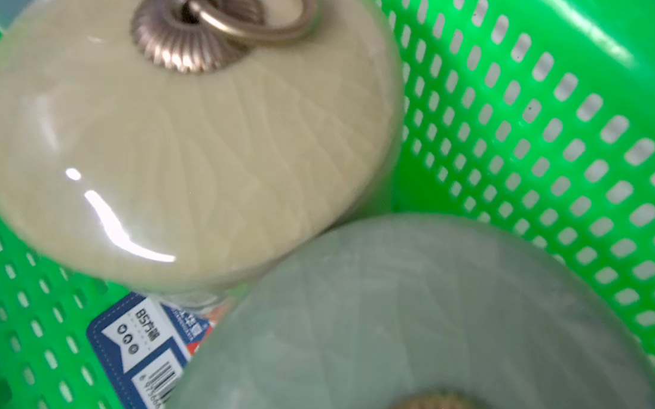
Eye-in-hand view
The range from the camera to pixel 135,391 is 15.0 cm.
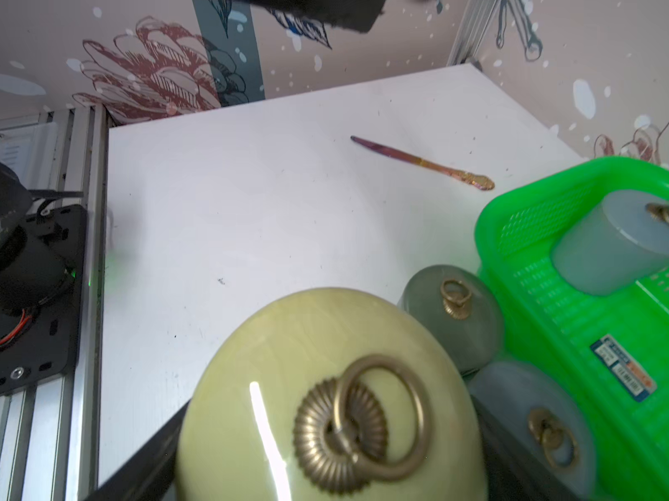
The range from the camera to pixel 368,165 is 42.8 cm.
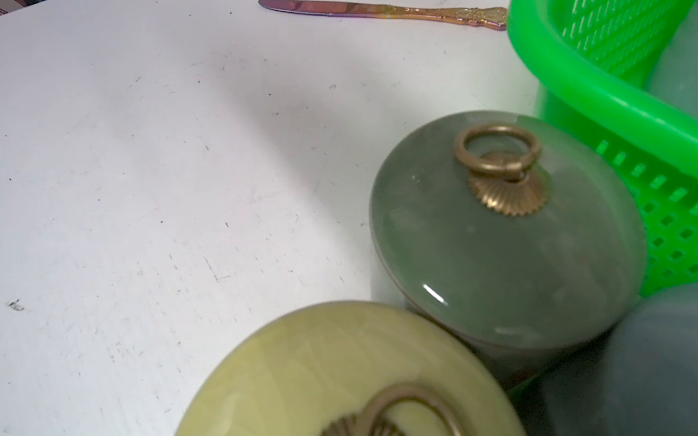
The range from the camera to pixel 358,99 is 27.2 cm.
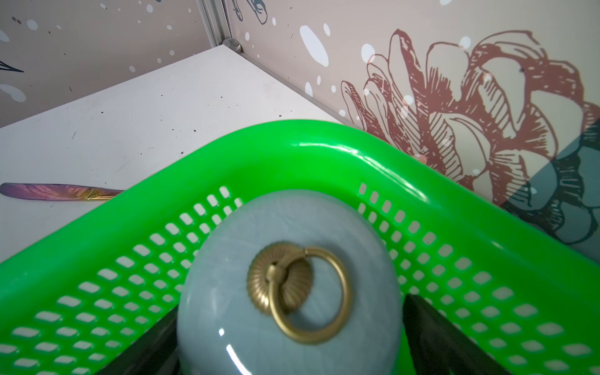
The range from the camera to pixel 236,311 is 6.6 cm.
